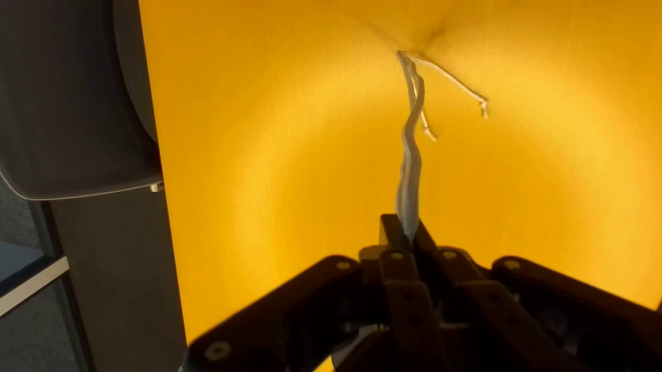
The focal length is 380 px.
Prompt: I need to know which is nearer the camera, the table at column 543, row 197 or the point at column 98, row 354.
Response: table at column 543, row 197

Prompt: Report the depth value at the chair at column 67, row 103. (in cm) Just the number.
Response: 69.8

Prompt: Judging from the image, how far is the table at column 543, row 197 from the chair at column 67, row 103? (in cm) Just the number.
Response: 84.6

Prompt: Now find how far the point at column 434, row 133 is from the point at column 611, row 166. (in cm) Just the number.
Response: 26.0

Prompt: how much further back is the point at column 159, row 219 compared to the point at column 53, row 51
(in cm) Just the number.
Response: 165.8

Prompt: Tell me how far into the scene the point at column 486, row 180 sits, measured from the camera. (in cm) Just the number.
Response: 61.7

